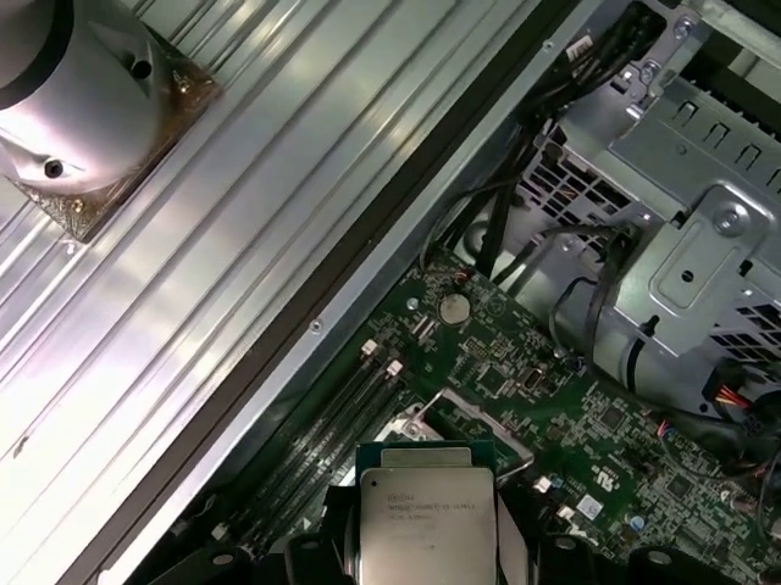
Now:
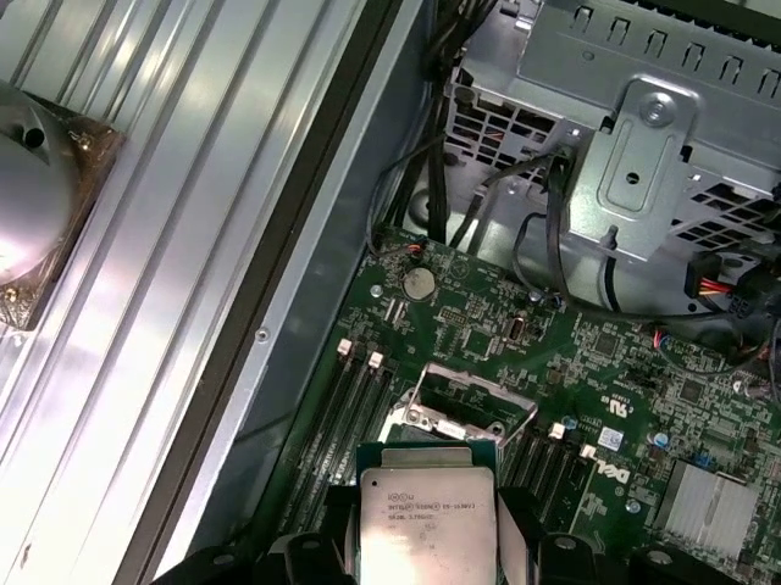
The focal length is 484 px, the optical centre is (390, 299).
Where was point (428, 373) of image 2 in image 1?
[442, 397]
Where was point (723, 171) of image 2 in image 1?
[775, 294]
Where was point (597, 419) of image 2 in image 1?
[582, 485]
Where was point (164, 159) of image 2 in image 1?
[251, 121]
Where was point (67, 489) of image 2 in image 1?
[76, 397]
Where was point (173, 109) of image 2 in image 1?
[273, 77]
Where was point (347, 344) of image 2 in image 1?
[372, 345]
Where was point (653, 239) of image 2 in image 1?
[690, 339]
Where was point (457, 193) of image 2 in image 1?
[513, 234]
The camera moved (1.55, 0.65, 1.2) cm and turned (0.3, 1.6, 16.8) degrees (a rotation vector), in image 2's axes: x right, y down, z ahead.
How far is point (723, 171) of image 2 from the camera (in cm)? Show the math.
Match in image 1: (775, 294)
Lens distortion: small
Corrected for the turn = (775, 294) rotated by (-0.3, -1.6, -16.8) degrees = (736, 190)
Shift in y = 190 - 171 = 19 px
Pixels from centre = 190 - 299 = -109 px
Depth = (focal length * move down - pixels from centre * move ahead) / shift = (484 * 0.65 - (-109) * 1.2) / 19 = (314.6 - (-130.8)) / 19 = 445.4 / 19 = 23.4 cm
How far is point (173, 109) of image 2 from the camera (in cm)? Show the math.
Match in image 1: (273, 77)
Lens distortion: small
Corrected for the turn = (273, 77) rotated by (-0.3, -1.6, -16.8) degrees = (200, 124)
Shift in x = 200 - 173 = 27 px
Pixels from centre = 200 - 390 = -190 px
Depth = (focal length * move right - pixels from centre * move ahead) / shift = (484 * 1.55 - (-190) * 1.2) / 27 = (750.2 - (-228)) / 27 = 978.2 / 27 = 36.2 cm
